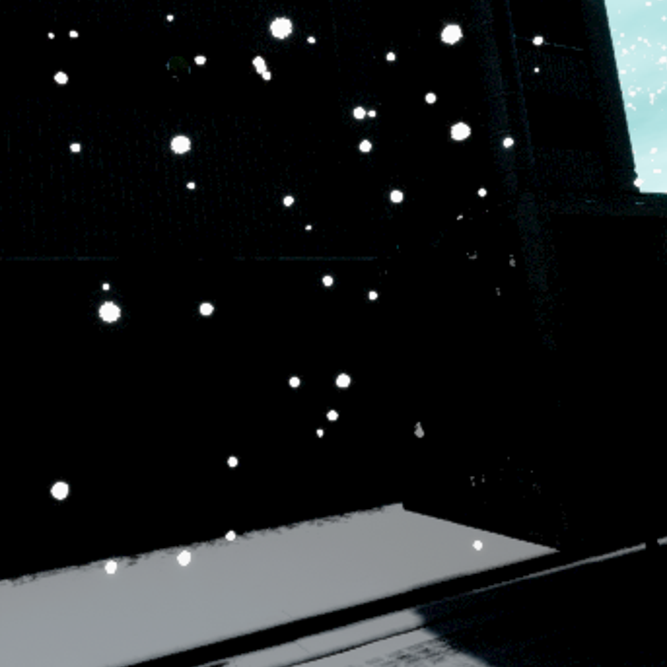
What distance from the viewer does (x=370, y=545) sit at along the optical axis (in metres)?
9.37

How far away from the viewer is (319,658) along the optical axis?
6.25 m

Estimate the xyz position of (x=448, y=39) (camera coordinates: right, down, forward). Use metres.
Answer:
(1.03, -2.69, 5.60)

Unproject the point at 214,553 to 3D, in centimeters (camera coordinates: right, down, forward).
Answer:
(-186, 336, 969)

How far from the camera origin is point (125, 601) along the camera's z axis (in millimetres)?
7652

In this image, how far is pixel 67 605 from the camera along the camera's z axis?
25.3 feet

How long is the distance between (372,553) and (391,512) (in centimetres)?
275

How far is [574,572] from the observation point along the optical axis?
8.00 metres

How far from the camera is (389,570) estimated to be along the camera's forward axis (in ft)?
26.3

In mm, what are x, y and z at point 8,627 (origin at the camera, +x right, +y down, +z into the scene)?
(-3716, 3322, 7071)

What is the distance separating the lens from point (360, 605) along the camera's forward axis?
696 centimetres

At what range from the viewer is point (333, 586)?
24.9ft

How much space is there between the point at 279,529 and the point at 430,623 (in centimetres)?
458

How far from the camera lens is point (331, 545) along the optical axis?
9569 mm
